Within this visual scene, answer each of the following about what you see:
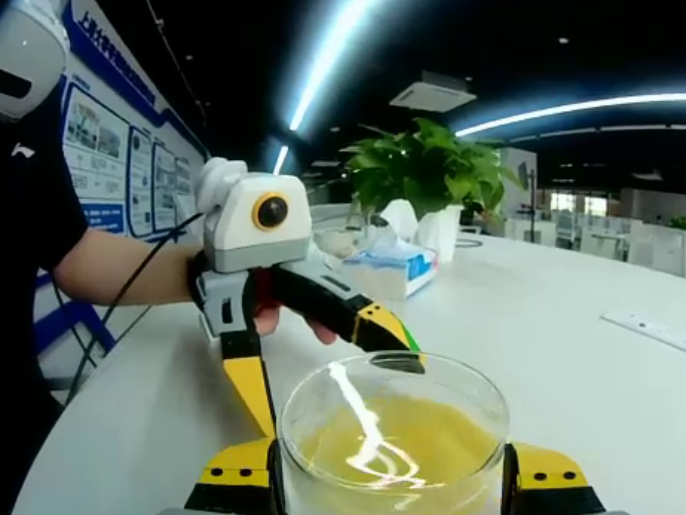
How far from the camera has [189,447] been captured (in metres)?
0.144

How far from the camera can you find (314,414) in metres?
0.128

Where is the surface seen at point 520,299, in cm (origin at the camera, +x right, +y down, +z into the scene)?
(24.2, 5.4, 38.0)

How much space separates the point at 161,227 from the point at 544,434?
13.746 ft

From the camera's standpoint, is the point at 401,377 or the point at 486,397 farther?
the point at 401,377

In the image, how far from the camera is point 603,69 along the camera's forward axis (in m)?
2.120

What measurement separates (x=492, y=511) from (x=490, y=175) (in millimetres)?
578

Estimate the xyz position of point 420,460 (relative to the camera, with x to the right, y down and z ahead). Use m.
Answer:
(0.028, 0.081, 0.104)

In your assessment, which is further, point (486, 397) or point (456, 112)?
point (456, 112)

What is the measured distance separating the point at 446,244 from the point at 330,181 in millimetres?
5382

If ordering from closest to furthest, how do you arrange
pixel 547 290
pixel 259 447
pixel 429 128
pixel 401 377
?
pixel 259 447 < pixel 401 377 < pixel 547 290 < pixel 429 128

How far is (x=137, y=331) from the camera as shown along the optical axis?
0.341m

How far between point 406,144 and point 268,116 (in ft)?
17.142

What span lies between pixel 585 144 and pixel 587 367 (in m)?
5.471

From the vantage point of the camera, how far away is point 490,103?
3888mm

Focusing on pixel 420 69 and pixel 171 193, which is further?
pixel 171 193

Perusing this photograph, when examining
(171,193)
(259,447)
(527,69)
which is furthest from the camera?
(171,193)

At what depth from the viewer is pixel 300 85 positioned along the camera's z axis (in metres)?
3.997

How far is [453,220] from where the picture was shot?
650mm

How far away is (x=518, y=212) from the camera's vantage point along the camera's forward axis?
4177 millimetres

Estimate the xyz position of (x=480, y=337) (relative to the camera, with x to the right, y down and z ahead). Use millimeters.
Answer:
(128, 75, 270)

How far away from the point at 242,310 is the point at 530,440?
0.602 ft

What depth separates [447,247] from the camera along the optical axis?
2.146ft
